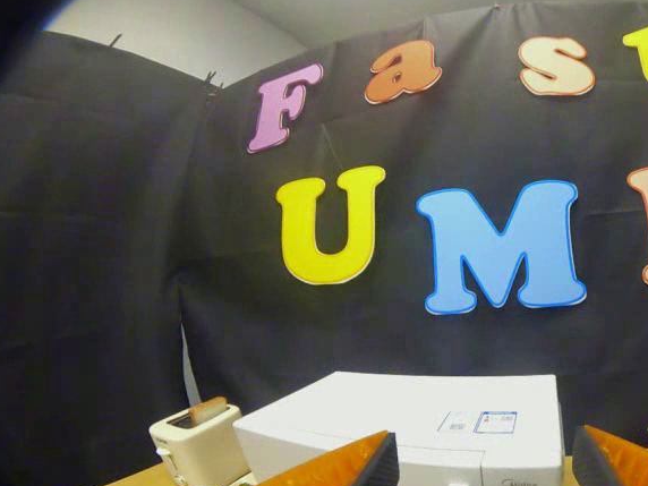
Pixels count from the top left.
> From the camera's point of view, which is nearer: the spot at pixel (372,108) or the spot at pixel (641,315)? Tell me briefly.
The spot at pixel (641,315), I think.
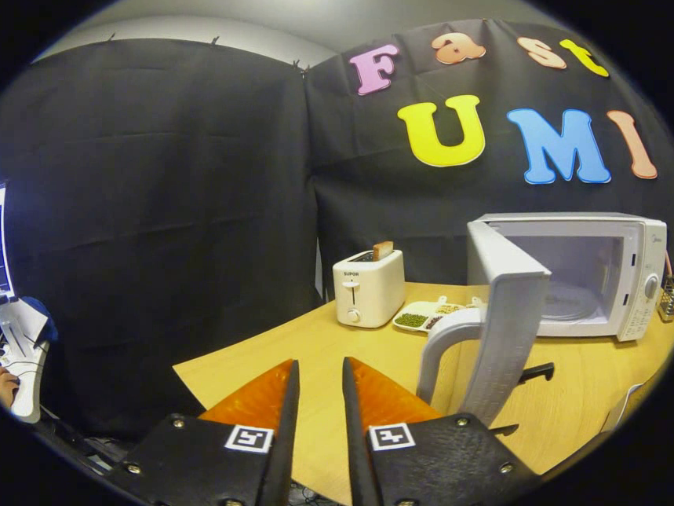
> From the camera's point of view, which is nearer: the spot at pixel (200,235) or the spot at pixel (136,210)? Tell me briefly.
The spot at pixel (136,210), I think.
